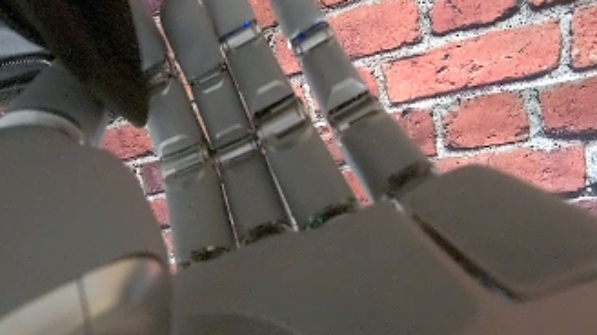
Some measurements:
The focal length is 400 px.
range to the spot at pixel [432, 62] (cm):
54
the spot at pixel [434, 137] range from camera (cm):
57
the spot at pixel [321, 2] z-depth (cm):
53
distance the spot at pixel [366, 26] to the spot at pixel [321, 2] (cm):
6
